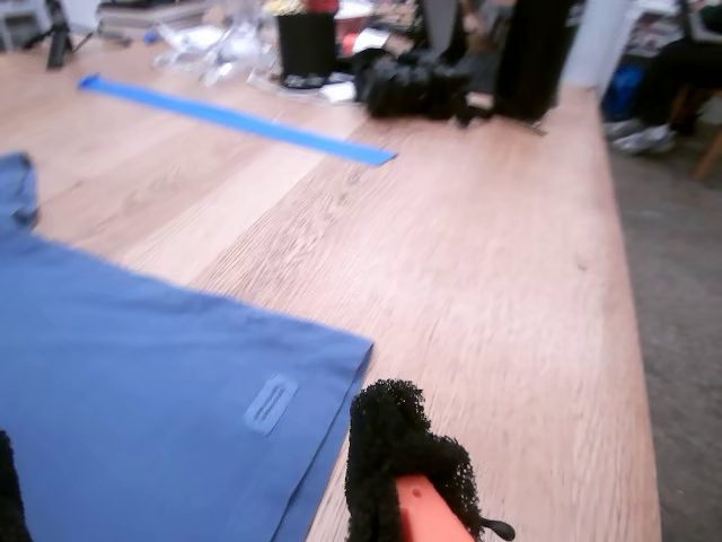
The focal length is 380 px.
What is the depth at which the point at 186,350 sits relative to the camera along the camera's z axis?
202 mm

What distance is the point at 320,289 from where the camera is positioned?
238 millimetres

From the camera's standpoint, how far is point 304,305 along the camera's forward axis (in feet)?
0.747

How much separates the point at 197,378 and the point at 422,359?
115mm

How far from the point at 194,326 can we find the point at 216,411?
0.178 ft

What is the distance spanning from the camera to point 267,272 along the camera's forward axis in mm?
249

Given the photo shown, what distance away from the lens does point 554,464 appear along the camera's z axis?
16.4 centimetres

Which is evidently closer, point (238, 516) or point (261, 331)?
point (238, 516)

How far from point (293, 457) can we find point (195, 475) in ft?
0.132

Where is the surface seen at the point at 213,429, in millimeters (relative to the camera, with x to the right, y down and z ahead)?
(-52, 71, 171)

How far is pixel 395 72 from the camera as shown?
421mm

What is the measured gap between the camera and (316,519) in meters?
0.146

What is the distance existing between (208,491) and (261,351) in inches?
2.67

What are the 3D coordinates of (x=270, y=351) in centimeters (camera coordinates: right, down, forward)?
(-3.1, 4.3, 20.2)

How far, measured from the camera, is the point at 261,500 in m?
0.151

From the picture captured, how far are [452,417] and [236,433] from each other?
9.9 centimetres

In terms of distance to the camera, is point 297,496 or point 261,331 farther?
point 261,331

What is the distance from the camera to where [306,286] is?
23.9 centimetres

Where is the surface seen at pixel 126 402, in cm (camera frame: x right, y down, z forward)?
(-9.5, 6.2, 18.0)

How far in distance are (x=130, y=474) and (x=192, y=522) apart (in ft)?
0.112
